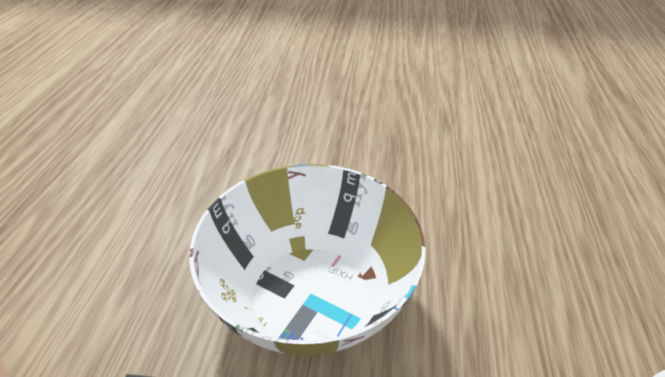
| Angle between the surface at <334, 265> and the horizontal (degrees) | 0 |
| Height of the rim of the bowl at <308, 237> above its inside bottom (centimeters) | 4.9 |
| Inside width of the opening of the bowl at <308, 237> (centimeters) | 11.7 |
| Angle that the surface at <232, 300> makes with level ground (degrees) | 56 |
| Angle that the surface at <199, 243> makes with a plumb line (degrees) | 11 |
